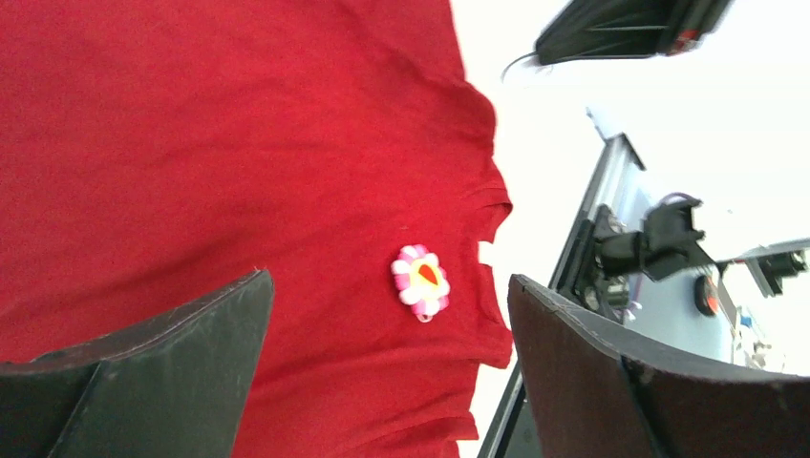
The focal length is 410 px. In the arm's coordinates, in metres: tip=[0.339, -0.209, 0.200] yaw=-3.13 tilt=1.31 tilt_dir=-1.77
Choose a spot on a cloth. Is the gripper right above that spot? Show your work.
Cloth: pixel (240, 135)
Spot straight below the gripper: (239, 329)
Offset right in the picture ≈ -0.021 m
Offset up in the picture ≈ 0.144 m
Picture right, in the arm's axes = (cos(yaw), sin(yaw)) = (cos(-3.13), sin(-3.13)) = (-1.000, -0.012)
Picture up, in the arm's axes = (-sin(yaw), cos(yaw)) = (0.012, -1.000)
Move = offset right * picture right + offset up * picture up = -0.021 * (-1.000, -0.012) + 0.144 * (0.012, -1.000) = (0.023, -0.144) m
New position = tip + move = (0.339, -0.209) + (0.023, -0.144) = (0.362, -0.353) m
Distance to move = sqrt(0.023^2 + (-0.144)^2) = 0.146 m
Lined up (within 0.02 m)? 0.146 >= 0.02, so no
